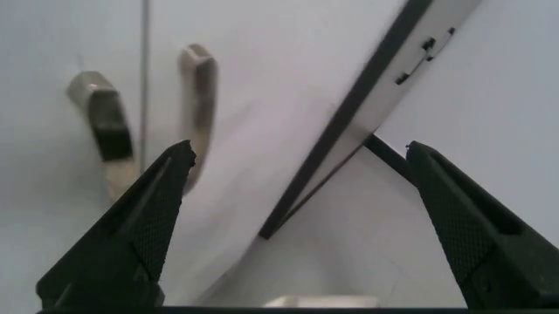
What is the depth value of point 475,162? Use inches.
34.4 in.
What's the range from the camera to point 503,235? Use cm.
7.5 cm.
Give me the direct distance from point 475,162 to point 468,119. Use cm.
14.2 cm.
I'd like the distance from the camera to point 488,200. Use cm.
8.7 cm.
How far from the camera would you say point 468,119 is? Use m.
0.835 m.
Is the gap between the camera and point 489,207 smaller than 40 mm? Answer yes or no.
No.
